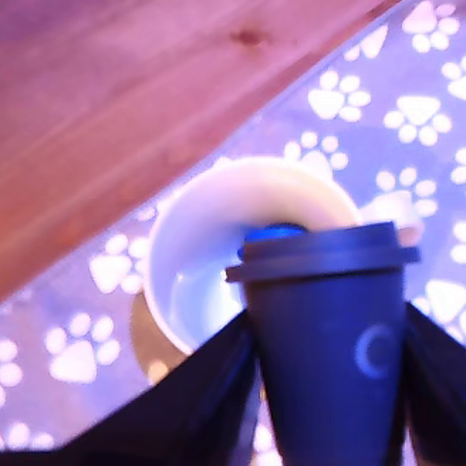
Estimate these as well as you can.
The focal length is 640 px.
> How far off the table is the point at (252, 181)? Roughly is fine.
The point at (252, 181) is 7 cm above the table.
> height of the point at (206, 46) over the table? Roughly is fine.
Relative to the table, the height of the point at (206, 46) is 0 cm.
